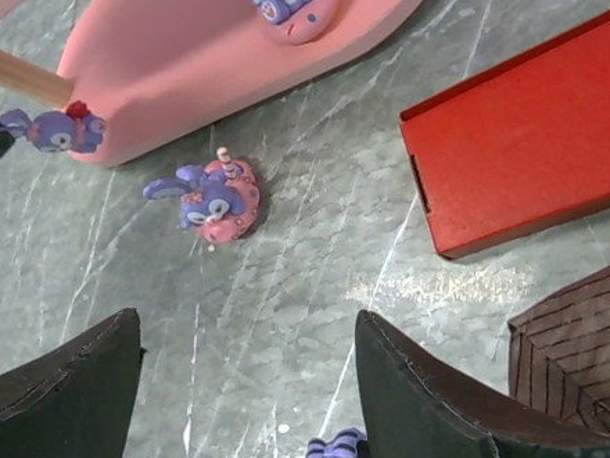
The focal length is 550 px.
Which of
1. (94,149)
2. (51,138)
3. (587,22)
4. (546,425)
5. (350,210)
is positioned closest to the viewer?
(546,425)

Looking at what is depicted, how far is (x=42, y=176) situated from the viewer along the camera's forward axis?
56.7cm

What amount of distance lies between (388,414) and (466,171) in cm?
20.4

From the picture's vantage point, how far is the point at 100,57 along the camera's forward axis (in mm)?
492

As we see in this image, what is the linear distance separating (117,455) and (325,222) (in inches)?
9.83

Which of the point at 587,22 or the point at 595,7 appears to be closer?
the point at 587,22

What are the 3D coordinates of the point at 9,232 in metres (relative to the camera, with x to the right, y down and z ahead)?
(-0.332, 0.003, 0.587)

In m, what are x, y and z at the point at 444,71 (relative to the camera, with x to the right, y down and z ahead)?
(0.082, -0.093, 0.333)

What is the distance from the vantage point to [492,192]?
0.910 ft

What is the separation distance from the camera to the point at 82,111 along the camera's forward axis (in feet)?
1.396

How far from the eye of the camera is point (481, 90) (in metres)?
0.290

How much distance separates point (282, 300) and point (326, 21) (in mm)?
178

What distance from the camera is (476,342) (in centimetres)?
29.1

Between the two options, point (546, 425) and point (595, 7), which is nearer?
point (546, 425)

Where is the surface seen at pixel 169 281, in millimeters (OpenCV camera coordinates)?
(-108, 42, 429)

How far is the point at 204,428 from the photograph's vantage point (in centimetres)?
38.1

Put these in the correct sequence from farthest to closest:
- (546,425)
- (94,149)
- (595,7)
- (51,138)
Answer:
(94,149) → (51,138) → (595,7) → (546,425)

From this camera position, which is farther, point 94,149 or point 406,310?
point 94,149

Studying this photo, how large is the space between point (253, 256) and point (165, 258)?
91mm

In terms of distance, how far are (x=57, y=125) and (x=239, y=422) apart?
25.7 cm

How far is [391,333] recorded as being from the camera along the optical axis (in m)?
0.122

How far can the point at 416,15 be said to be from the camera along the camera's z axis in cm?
35.1

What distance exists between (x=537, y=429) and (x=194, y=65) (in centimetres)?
39.3
